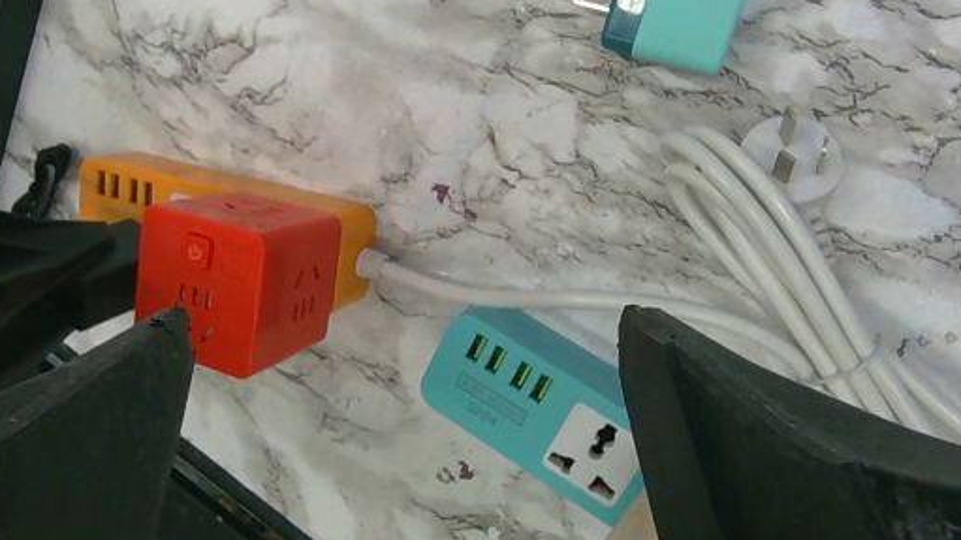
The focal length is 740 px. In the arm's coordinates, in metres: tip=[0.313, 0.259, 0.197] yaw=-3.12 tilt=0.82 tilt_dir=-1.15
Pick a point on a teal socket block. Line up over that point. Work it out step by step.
Teal socket block: pixel (677, 4)
Where the gripper would land: (592, 224)
Gap right in the picture ≈ 0.036 m
Gap up in the picture ≈ 0.083 m
Picture right, in the arm's axes = (cos(yaw), sin(yaw)) = (cos(-3.12), sin(-3.12)) = (-1.000, -0.022)
Picture up, in the arm's axes = (-sin(yaw), cos(yaw)) = (0.022, -1.000)
Move = gap right × picture right + gap up × picture up = 0.036 × (-1.000, -0.022) + 0.083 × (0.022, -1.000) = (-0.034, -0.084) m
Target = tip + move = (0.313, 0.259) + (-0.034, -0.084) = (0.279, 0.175) m
Distance to move = √((-0.034)² + (-0.084)²) = 0.091 m
Lined up before the move (within 0.02 m)? 0.091 ≥ 0.02, so no
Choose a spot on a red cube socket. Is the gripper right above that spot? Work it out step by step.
Red cube socket: pixel (247, 262)
Where the gripper would land: (592, 224)
Gap right in the picture ≈ -0.110 m
Gap up in the picture ≈ -0.008 m
Picture right, in the arm's axes = (cos(yaw), sin(yaw)) = (cos(-3.12), sin(-3.12)) = (-1.000, -0.022)
Picture up, in the arm's axes = (-sin(yaw), cos(yaw)) = (0.022, -1.000)
Move = gap right × picture right + gap up × picture up = -0.110 × (-1.000, -0.022) + (-0.008) × (0.022, -1.000) = (0.110, 0.010) m
Target = tip + move = (0.313, 0.259) + (0.110, 0.010) = (0.423, 0.269) m
Distance to move = √(0.110² + 0.010²) = 0.110 m
Lined up (within 0.02 m)? 0.110 ≥ 0.02, so no
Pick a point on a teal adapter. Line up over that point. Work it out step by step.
Teal adapter: pixel (531, 394)
Where the gripper would land: (592, 224)
Gap right in the picture ≈ -0.019 m
Gap up in the picture ≈ -0.069 m
Picture right, in the arm's axes = (cos(yaw), sin(yaw)) = (cos(-3.12), sin(-3.12)) = (-1.000, -0.022)
Picture up, in the arm's axes = (-sin(yaw), cos(yaw)) = (0.022, -1.000)
Move = gap right × picture right + gap up × picture up = -0.019 × (-1.000, -0.022) + (-0.069) × (0.022, -1.000) = (0.017, 0.069) m
Target = tip + move = (0.313, 0.259) + (0.017, 0.069) = (0.330, 0.328) m
Distance to move = √(0.017² + 0.069²) = 0.071 m
Lined up before the move (within 0.02 m)? 0.071 ≥ 0.02, so no
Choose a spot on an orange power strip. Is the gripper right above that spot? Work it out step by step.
Orange power strip: pixel (121, 183)
Where the gripper would land: (592, 224)
Gap right in the picture ≈ -0.232 m
Gap up in the picture ≈ 0.017 m
Picture right, in the arm's axes = (cos(yaw), sin(yaw)) = (cos(-3.12), sin(-3.12)) = (-1.000, -0.022)
Picture up, in the arm's axes = (-sin(yaw), cos(yaw)) = (0.022, -1.000)
Move = gap right × picture right + gap up × picture up = -0.232 × (-1.000, -0.022) + 0.017 × (0.022, -1.000) = (0.232, -0.012) m
Target = tip + move = (0.313, 0.259) + (0.232, -0.012) = (0.545, 0.247) m
Distance to move = √(0.232² + (-0.012)²) = 0.232 m
Lined up (within 0.02 m)? 0.232 ≥ 0.02, so no
